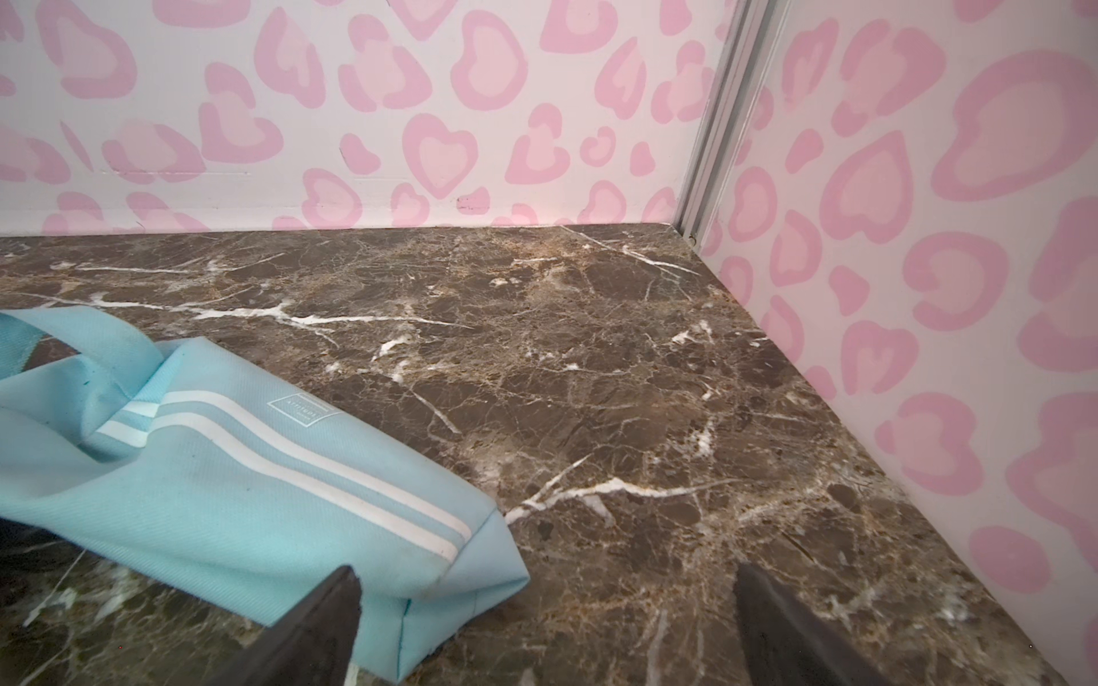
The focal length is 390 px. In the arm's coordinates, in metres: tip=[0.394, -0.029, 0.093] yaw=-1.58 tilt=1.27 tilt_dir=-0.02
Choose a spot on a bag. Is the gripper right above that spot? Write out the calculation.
Bag: pixel (169, 455)
Spot straight below the gripper: (529, 646)
Offset right in the image ≈ -0.156 m
Offset up in the image ≈ 0.055 m
Image right, in the arm's axes = (cos(yaw), sin(yaw)) = (cos(-1.58), sin(-1.58)) = (-0.009, -1.000)
Image up, in the arm's axes = (-sin(yaw), cos(yaw)) = (1.000, -0.009)
Move = offset right × image right + offset up × image up = -0.156 × (-0.009, -1.000) + 0.055 × (1.000, -0.009) = (0.056, 0.156) m
Target = tip + move = (0.394, -0.029) + (0.056, 0.156) = (0.450, 0.127) m
Length of the move = √(0.056² + 0.156²) = 0.166 m
Lined up (within 0.02 m)? 0.166 ≥ 0.02, so no
